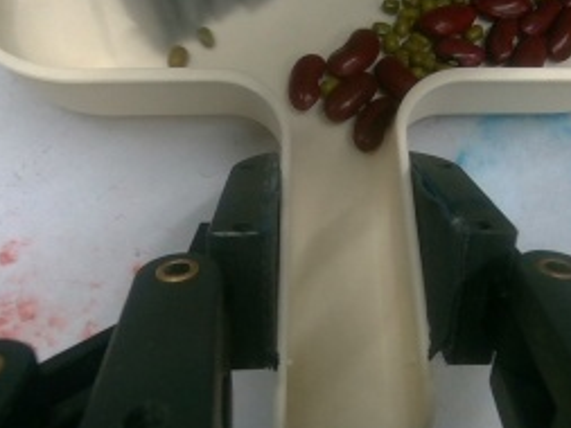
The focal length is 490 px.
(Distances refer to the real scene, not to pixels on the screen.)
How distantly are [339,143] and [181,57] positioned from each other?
4.4 centimetres

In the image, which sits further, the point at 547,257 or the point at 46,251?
the point at 46,251

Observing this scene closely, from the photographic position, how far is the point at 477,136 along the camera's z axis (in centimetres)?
12.4

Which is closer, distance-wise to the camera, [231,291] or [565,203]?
[231,291]

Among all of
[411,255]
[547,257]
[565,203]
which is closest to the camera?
[547,257]

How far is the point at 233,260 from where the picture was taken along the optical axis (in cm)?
7.3

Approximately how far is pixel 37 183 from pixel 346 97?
79 millimetres

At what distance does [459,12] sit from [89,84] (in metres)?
0.083

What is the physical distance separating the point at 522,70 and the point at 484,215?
0.124ft

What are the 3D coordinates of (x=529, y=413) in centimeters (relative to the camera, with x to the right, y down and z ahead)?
(3.3, 2.7, 6.3)

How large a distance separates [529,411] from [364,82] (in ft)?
0.247

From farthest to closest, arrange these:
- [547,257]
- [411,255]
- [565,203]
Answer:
[565,203]
[411,255]
[547,257]

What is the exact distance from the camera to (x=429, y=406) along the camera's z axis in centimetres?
9.0

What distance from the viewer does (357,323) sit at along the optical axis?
99 millimetres

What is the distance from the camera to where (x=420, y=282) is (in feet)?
0.299

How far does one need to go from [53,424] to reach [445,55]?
104 millimetres

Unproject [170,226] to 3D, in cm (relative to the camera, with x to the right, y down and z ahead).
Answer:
(-2.8, 0.3, 12.1)

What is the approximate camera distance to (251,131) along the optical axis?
11.9cm

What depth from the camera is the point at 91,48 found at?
12.2cm

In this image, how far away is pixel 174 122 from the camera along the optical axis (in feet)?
0.419

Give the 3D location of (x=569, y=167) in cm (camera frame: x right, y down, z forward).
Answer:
(7.2, -1.2, 12.0)

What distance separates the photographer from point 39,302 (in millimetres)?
117
